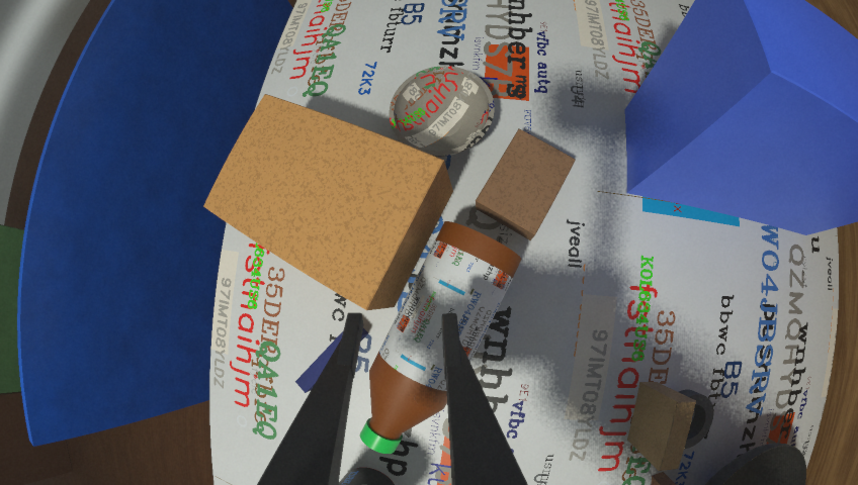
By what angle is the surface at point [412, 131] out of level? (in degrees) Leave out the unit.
43
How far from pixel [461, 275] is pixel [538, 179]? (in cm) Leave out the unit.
10
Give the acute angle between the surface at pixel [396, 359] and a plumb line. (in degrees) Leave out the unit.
64
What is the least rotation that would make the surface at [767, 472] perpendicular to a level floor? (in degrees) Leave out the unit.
58
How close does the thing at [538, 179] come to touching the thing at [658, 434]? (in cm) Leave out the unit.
15
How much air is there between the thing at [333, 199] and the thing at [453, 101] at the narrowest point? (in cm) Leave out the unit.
1
